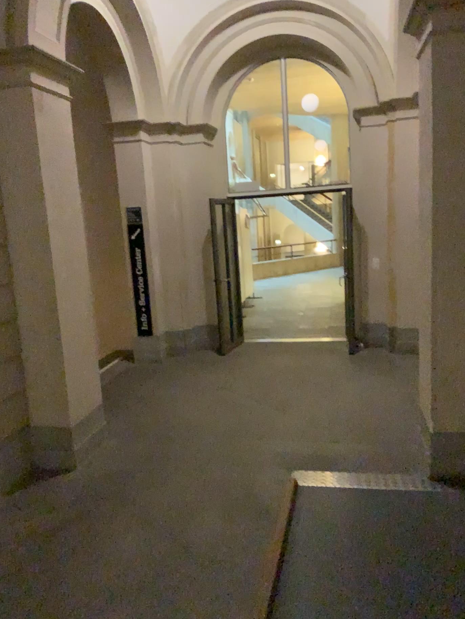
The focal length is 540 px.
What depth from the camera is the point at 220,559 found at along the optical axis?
9.88ft

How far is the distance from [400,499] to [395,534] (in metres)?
0.47

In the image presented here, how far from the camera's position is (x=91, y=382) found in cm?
465

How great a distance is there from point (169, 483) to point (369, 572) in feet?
5.51

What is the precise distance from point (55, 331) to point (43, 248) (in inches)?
25.1

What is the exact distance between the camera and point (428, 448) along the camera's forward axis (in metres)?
3.83

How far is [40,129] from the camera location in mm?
3947

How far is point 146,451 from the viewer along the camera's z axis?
4.47 meters

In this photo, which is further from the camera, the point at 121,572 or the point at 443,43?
the point at 443,43

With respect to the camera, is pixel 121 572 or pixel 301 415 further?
pixel 301 415

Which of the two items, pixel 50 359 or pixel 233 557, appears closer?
pixel 233 557

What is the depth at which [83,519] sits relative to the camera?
3.50 meters

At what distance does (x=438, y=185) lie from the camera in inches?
134

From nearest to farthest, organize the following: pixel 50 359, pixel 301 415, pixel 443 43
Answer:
pixel 443 43 → pixel 50 359 → pixel 301 415

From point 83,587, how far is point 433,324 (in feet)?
8.59

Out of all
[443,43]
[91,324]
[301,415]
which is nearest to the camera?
[443,43]

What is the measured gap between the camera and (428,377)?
3681 mm

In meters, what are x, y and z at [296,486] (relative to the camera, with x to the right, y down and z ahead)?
(0.39, 1.09, 3.35)

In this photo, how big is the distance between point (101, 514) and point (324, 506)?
4.72ft

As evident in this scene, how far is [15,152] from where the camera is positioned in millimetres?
3971

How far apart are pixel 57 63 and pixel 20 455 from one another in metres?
2.92

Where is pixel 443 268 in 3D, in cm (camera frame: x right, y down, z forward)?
(136, -26, 348)

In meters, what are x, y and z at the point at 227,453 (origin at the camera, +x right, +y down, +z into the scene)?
(-0.04, 1.15, 4.33)
